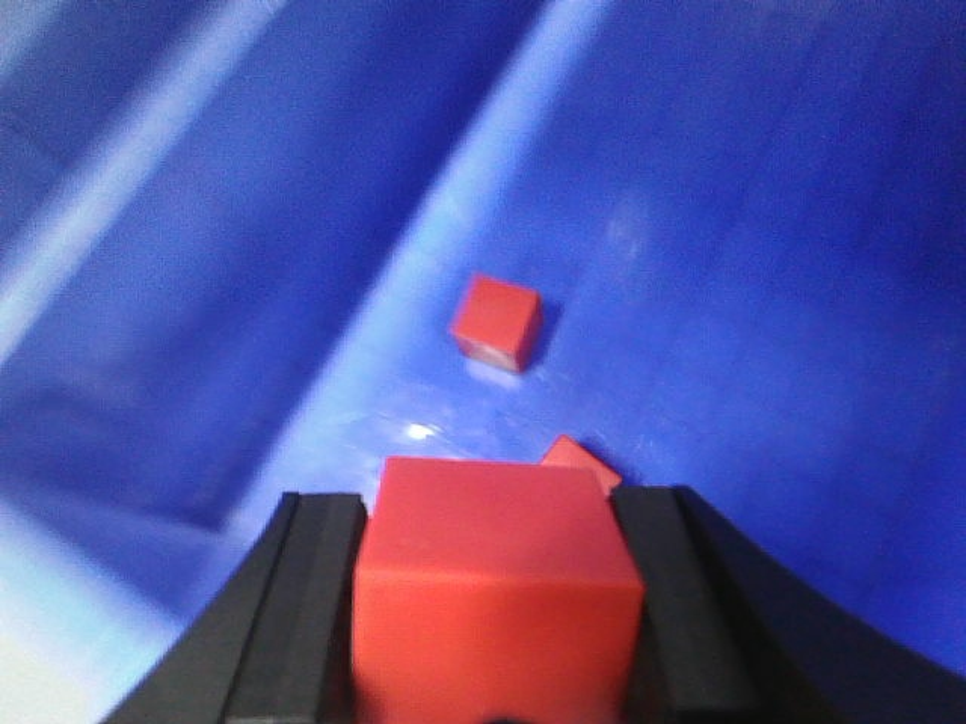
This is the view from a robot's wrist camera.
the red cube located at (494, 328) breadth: 4.2 centimetres
